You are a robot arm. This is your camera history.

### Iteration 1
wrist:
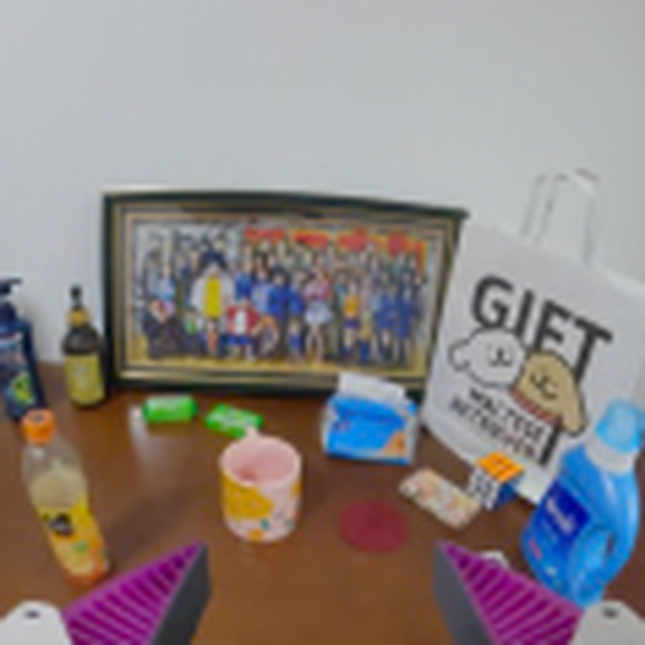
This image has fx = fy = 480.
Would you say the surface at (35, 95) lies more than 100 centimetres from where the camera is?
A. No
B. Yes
A
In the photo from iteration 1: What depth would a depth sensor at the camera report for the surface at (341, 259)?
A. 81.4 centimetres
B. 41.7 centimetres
A
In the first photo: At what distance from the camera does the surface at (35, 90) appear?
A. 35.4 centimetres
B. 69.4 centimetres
B

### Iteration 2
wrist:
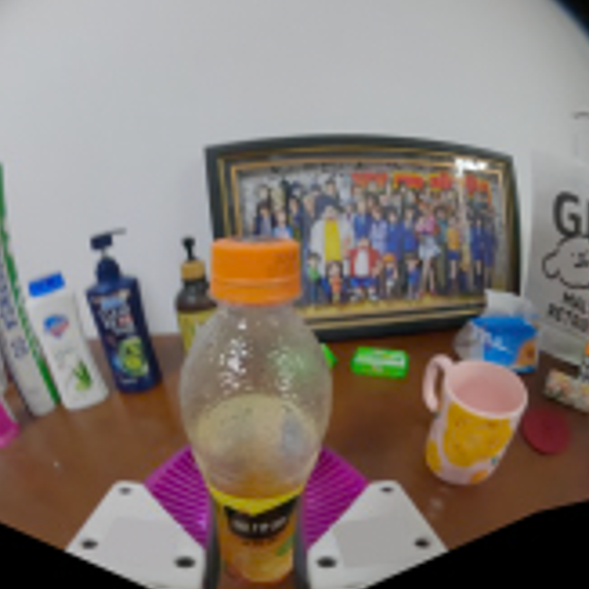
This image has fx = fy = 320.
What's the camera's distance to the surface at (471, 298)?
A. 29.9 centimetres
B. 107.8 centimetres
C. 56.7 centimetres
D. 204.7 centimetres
C
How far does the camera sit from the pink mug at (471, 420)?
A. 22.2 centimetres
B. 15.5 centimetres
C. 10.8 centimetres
A

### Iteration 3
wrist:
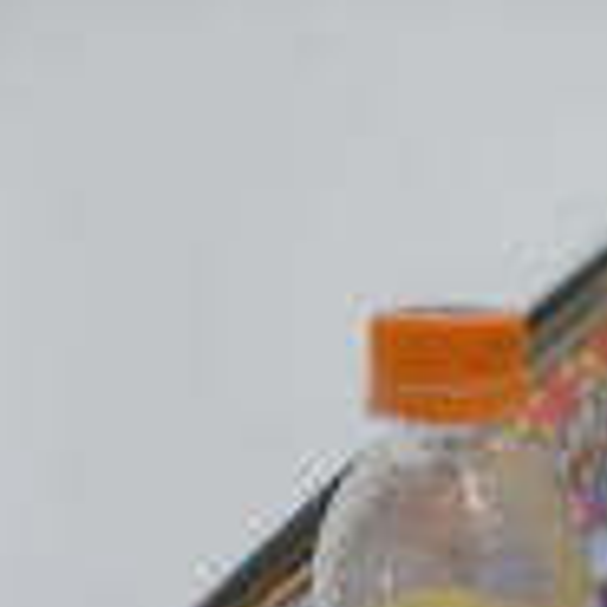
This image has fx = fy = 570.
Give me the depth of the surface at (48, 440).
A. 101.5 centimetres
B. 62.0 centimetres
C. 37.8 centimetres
B
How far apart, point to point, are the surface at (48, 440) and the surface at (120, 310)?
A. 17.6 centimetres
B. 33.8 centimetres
A

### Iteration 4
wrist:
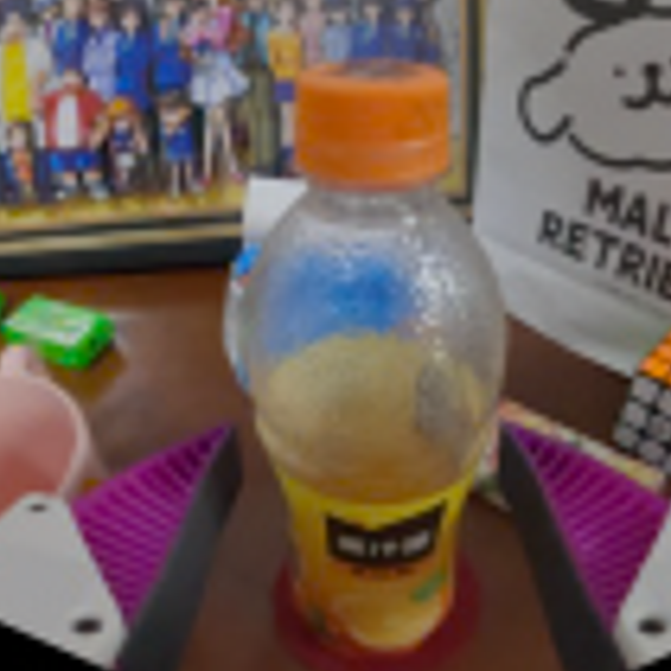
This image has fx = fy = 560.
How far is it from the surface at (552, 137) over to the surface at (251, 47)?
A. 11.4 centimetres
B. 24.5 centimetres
B
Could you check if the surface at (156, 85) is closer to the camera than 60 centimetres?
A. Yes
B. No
A
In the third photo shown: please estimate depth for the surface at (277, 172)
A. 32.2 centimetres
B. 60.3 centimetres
B
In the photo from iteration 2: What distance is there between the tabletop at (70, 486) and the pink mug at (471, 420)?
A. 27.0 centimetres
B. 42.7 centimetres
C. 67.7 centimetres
B
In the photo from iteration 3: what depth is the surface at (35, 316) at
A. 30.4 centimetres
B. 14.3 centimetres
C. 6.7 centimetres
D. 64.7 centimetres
D
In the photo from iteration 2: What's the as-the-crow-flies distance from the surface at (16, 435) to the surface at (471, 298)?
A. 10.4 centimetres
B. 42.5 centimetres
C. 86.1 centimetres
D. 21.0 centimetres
C
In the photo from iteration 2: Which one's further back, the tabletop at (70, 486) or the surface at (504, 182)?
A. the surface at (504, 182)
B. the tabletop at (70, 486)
A
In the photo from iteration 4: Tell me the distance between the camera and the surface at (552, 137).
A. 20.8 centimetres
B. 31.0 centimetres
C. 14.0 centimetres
B
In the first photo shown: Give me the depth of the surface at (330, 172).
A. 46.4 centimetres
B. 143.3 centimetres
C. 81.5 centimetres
C
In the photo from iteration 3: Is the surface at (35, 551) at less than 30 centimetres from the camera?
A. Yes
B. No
B
